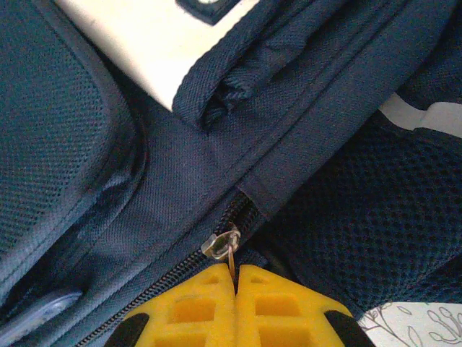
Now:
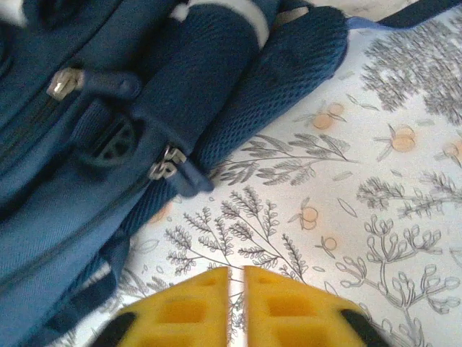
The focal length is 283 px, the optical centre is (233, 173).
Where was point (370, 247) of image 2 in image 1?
out of view
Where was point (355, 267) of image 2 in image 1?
[453, 323]
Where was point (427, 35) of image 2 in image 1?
out of view
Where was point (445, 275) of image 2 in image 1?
out of view
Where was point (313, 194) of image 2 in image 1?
hidden
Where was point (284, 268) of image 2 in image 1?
hidden
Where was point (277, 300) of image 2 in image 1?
on the gripper
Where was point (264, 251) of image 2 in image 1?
hidden
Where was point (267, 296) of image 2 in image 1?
on the gripper
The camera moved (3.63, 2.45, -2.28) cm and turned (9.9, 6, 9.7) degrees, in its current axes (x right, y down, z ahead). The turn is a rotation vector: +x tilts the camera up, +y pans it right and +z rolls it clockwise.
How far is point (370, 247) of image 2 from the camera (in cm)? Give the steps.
In image 1: out of view, so can't triangulate
Estimated depth ≈ 15.3 cm
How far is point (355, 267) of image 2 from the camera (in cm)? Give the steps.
In image 1: (453, 323)
Lens distortion: small
Corrected for the turn = (453, 323) rotated by (-9.9, -6, -9.7) degrees = (453, 337)
Parallax in x = 453 - 355 = 98 px
Pixels from centre = 453 - 233 = 220 px
Depth = (focal length * move right - pixels from centre * move ahead) / parallax = (283 * 3.63 - 220 * (-2.28)) / 98 = (1027.29 - (-501.6)) / 98 = 1528.89 / 98 = 15.6 cm
